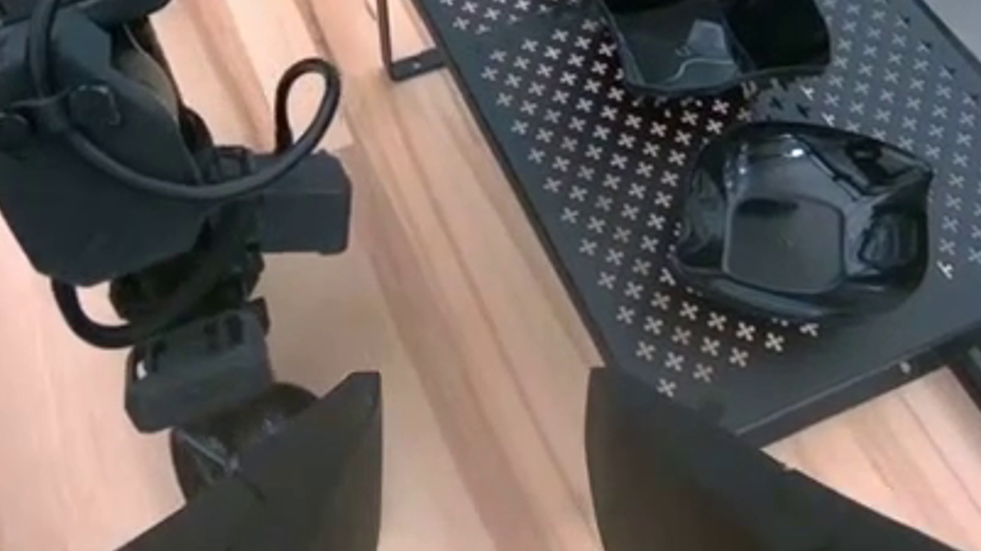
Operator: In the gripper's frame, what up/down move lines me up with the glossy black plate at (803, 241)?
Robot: Down by 4.5 cm.
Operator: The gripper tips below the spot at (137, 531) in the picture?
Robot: No.
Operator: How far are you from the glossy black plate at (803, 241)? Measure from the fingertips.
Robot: About 25.0 cm.
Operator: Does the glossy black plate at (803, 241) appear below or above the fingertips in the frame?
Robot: Above.
